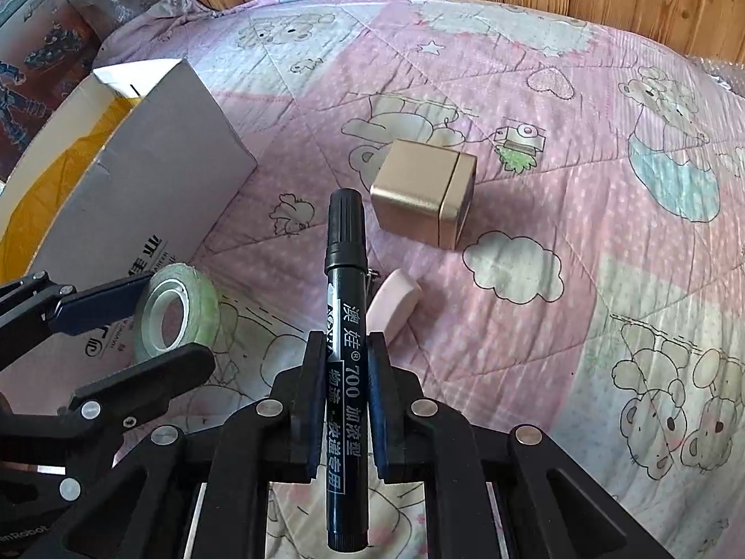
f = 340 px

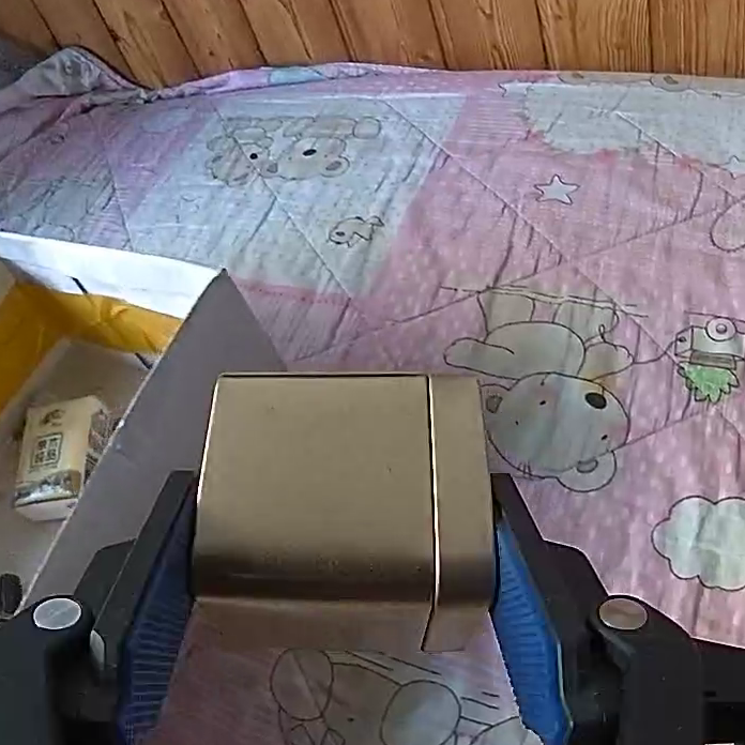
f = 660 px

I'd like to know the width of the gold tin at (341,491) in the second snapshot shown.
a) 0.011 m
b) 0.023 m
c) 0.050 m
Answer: c) 0.050 m
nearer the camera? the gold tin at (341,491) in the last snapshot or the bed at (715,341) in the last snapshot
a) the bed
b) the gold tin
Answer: b) the gold tin
